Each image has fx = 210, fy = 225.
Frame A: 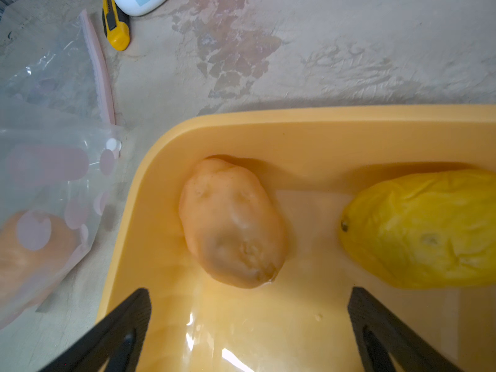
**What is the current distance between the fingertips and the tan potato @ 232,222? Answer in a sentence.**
It measures 4.9cm.

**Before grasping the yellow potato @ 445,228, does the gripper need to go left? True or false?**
False.

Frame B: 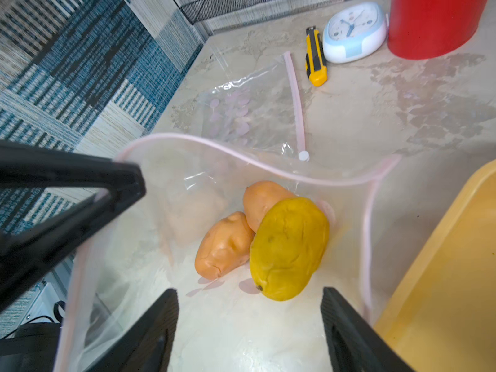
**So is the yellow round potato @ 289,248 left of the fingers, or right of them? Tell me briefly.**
Right, no doubt.

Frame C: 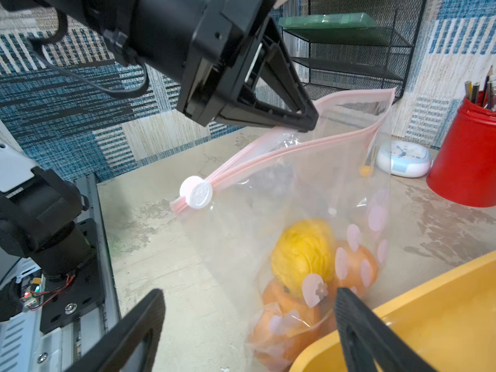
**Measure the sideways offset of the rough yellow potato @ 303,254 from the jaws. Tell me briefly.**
4.9cm to the right or so.

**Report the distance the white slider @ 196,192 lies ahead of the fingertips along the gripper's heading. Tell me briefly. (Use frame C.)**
5.1cm along the approach axis.

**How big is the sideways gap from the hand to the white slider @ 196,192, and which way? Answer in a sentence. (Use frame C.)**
It's 3.4cm to the left.

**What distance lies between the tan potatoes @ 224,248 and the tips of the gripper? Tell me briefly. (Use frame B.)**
roughly 15.9cm

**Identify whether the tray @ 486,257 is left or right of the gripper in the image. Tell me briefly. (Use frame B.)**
Right, I think.

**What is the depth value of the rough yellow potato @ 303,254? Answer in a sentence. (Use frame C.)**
It's about 19.7cm away.

